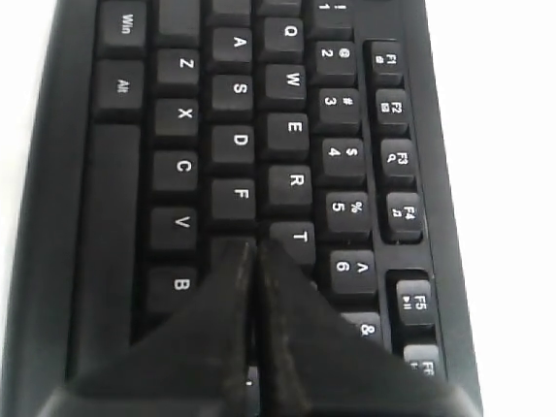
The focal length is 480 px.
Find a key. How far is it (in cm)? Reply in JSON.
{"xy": [177, 5], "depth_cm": 17.3}
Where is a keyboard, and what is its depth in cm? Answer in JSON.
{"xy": [244, 96], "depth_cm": 16.5}
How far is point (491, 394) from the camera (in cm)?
16.8
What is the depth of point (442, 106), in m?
0.20
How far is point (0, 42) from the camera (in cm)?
18.2
